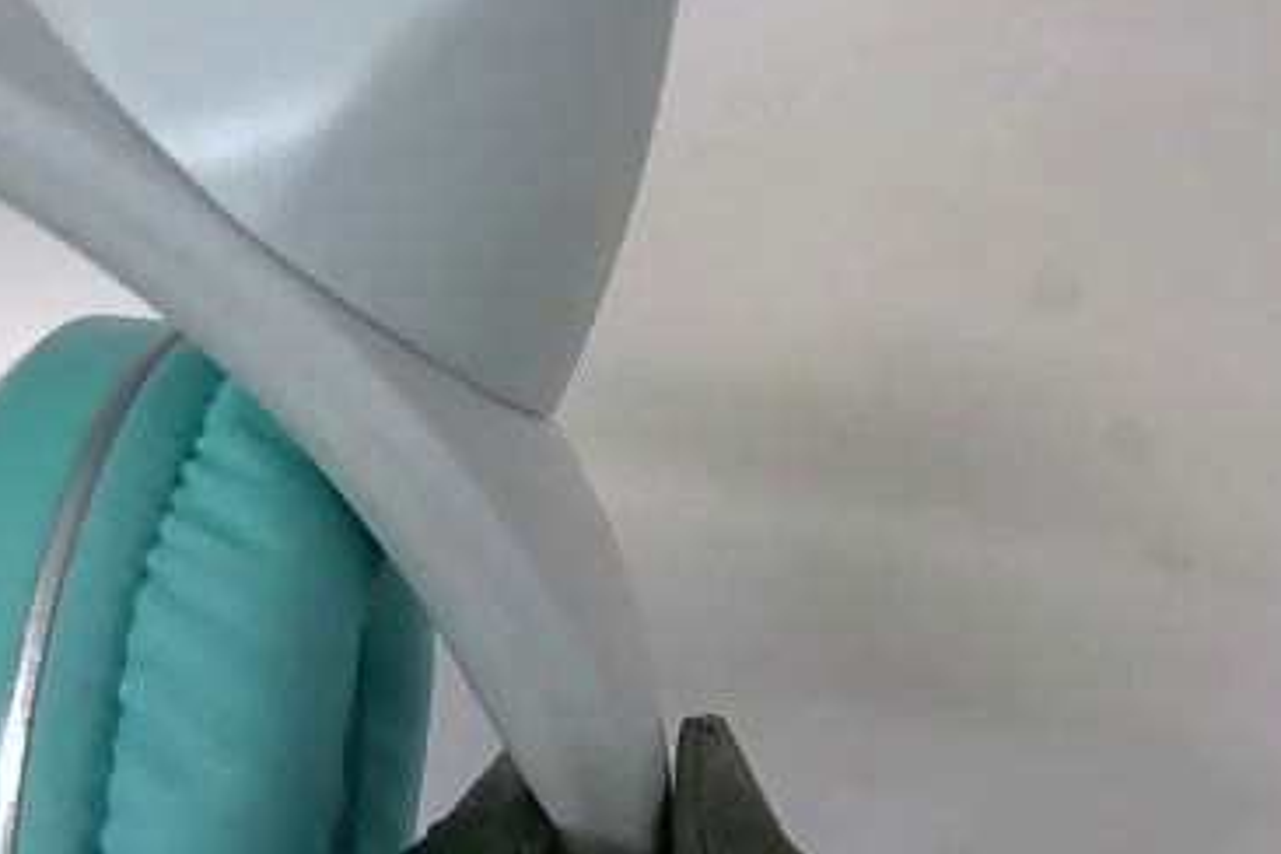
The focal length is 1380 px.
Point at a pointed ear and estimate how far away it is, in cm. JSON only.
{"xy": [383, 8], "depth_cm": 9.1}
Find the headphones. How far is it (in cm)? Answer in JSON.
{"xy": [57, 684], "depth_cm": 9.1}
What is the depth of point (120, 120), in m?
0.089
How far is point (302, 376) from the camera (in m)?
0.094
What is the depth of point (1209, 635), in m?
0.309
